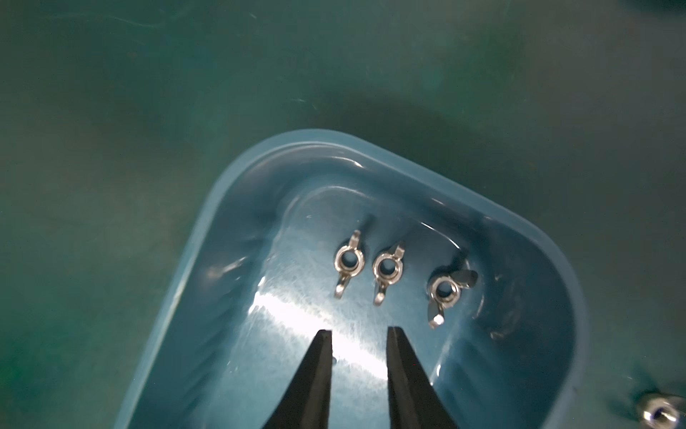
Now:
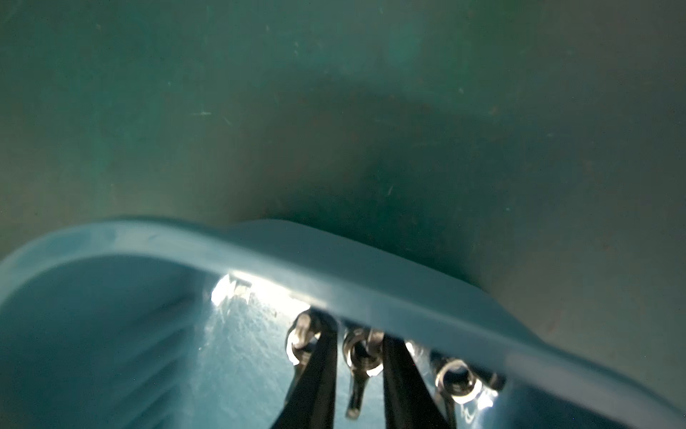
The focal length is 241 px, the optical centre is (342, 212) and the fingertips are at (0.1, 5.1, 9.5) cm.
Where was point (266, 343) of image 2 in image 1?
[317, 260]
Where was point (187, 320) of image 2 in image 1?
[268, 234]
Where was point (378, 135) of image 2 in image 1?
[410, 130]
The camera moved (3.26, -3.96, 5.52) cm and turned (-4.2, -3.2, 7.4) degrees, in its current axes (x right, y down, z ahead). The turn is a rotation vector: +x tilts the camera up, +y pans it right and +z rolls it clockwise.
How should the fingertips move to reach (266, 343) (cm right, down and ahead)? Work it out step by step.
In image 1: (317, 260)
Lens distortion: small
With the camera's turn undone = (317, 260) rotated by (4.2, 3.2, -7.4) degrees = (336, 244)
Shift in y = 244 − 343 = -99 px
Pixels from centre = 244 − 212 = 32 px
Depth = (focal length × move down − pixels from centre × move ahead) / shift = (241 × (-3.96) − 32 × 5.52) / (-99) = (-954.36 − 176.64) / (-99) = -1131 / (-99) = 11.4 cm
Right of the camera ≈ -3.6 cm
Down from the camera ≈ 5.8 cm
Offset = (right, down, depth) − fingertips = (-3.6, 5.8, 11.4) − (0.1, 5.1, 9.5) = (-3.7, 0.7, 1.9) cm
Between the fingers? maybe
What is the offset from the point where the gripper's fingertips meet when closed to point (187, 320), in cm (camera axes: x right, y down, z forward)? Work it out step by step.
In image 1: (268, 234)
Lens distortion: small
With the camera's turn undone = (268, 234) rotated by (4.2, 3.2, -7.4) degrees = (285, 224)
Shift in x = 285 − 187 = 98 px
Pixels from centre = 285 − 342 = -57 px
Depth = (focal length × move right − pixels from centre × move ahead) / shift = (241 × 3.26 − (-57) × 5.52) / 98 = (785.66 − (-314.64)) / 98 = 1100.3 / 98 = 11.2 cm
Right of the camera ≈ -7.2 cm
Down from the camera ≈ 4.7 cm
Offset = (right, down, depth) − fingertips = (-7.2, 4.7, 11.2) − (0.1, 5.1, 9.5) = (-7.3, -0.4, 1.7) cm
Between the fingers? no
